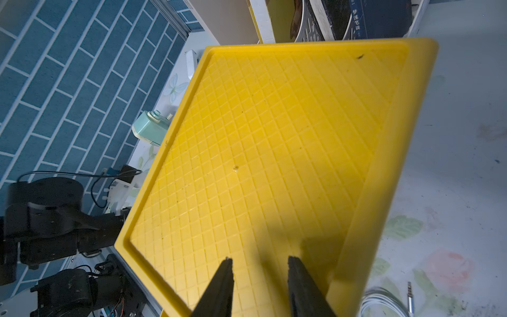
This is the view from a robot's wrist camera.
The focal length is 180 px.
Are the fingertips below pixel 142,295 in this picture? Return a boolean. false
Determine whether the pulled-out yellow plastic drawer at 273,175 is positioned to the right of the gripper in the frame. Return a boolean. true
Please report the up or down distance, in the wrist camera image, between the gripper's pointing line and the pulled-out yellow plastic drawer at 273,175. 0.030 m up
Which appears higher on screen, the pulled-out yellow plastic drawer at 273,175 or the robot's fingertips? the pulled-out yellow plastic drawer at 273,175
